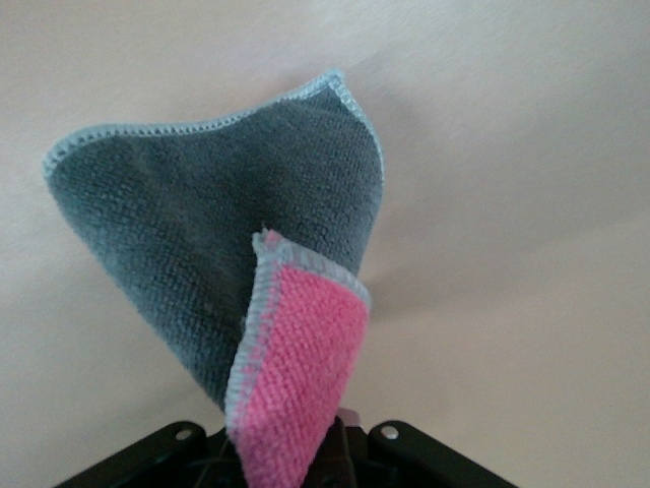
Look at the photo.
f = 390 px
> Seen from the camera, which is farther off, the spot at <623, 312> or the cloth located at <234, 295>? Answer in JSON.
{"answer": "spot at <623, 312>"}
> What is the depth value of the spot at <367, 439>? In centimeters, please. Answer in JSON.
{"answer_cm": 11.3}
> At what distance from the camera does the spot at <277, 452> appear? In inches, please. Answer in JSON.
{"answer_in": 3.6}
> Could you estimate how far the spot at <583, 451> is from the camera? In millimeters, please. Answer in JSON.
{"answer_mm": 286}
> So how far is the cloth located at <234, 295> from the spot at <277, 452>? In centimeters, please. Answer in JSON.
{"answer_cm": 4.6}
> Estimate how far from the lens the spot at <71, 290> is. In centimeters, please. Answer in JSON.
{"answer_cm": 22.3}
